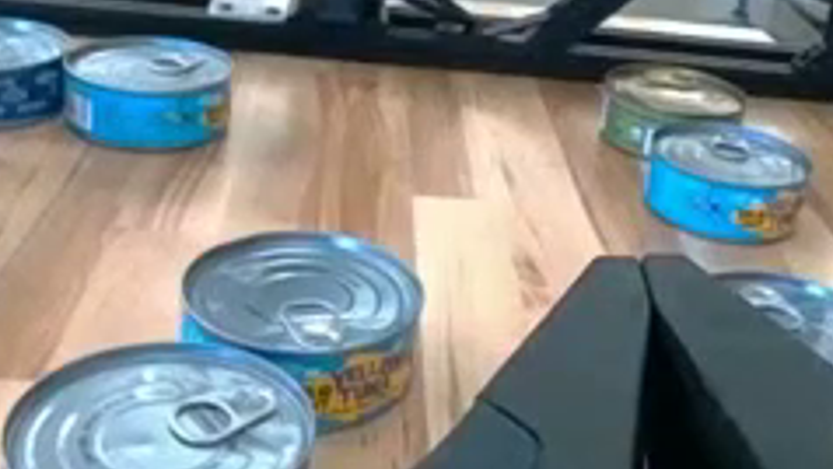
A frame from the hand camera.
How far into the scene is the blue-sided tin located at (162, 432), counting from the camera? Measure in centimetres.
32.1 centimetres

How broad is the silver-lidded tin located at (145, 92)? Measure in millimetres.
81 millimetres

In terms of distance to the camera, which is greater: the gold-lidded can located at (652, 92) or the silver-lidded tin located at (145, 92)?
the gold-lidded can

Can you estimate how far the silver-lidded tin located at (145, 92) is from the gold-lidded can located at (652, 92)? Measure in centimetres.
28.5 centimetres

